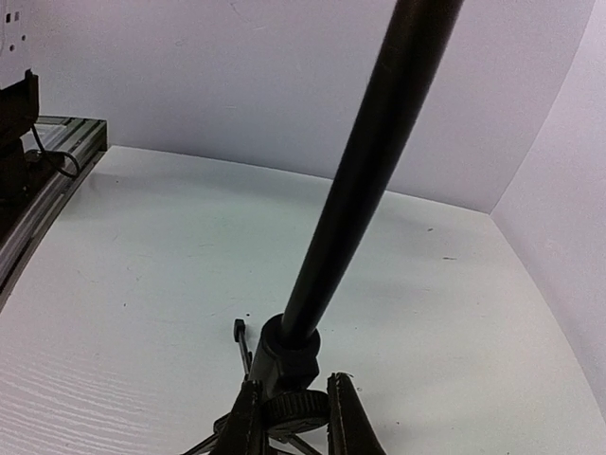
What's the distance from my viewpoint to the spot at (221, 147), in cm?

48.7 cm

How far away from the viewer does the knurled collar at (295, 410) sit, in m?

0.083 m

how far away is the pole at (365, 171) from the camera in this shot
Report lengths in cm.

5.7 cm

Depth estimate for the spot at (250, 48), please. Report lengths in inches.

15.5 in

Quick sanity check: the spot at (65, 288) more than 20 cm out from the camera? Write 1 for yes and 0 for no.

1

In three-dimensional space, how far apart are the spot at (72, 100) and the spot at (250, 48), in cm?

29.8 cm

